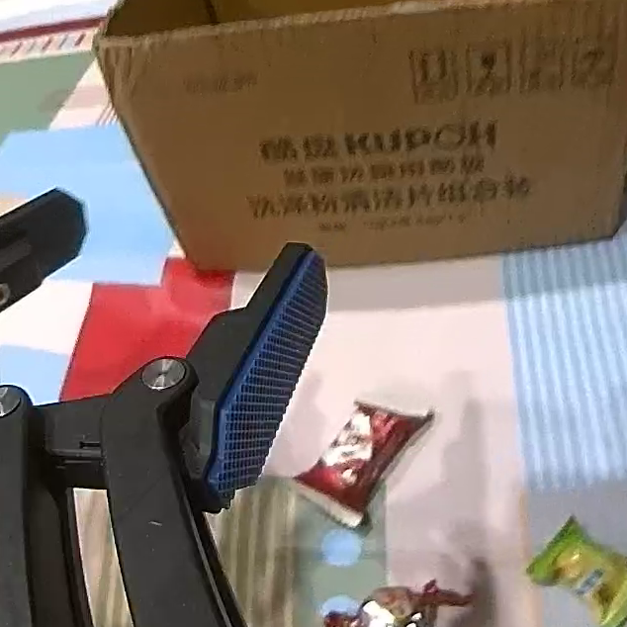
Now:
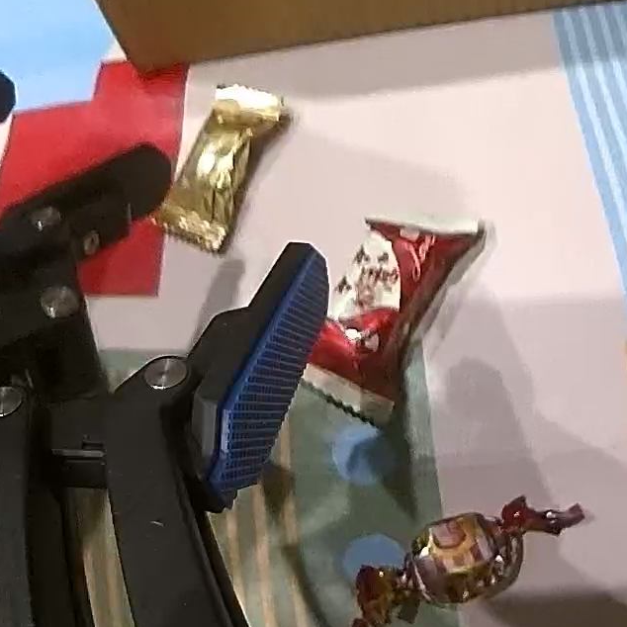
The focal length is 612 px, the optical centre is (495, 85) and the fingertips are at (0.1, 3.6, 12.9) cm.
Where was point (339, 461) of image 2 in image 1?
[324, 548]
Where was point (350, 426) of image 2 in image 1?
[333, 529]
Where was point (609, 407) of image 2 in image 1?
[505, 535]
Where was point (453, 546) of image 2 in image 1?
[388, 603]
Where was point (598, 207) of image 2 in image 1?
[514, 405]
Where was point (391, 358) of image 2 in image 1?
[363, 489]
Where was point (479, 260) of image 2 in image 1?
[427, 435]
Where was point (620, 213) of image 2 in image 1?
[529, 411]
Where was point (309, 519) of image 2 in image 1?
[300, 581]
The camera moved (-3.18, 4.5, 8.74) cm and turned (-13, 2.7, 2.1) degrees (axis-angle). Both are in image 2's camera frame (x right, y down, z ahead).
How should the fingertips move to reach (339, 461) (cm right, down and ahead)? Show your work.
In image 1: (324, 548)
Lens distortion: too large to triangulate
Estimated depth: about 13.6 cm
Right of the camera: about -4.1 cm
Down from the camera: about 9.9 cm
Offset = (right, down, depth) - fingertips = (-4.1, 9.9, 13.6) - (0.1, 3.6, 12.9) = (-4.2, 6.3, 0.7) cm
Is that point where the fingertips would close? no
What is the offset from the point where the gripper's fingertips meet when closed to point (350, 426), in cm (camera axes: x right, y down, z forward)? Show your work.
In image 1: (333, 529)
Lens distortion: too large to triangulate
Estimated depth: about 14.3 cm
Right of the camera: about -3.9 cm
Down from the camera: about 9.2 cm
Offset = (right, down, depth) - fingertips = (-3.9, 9.2, 14.3) - (0.1, 3.6, 12.9) = (-4.0, 5.6, 1.4) cm
Is that point where the fingertips would close? no
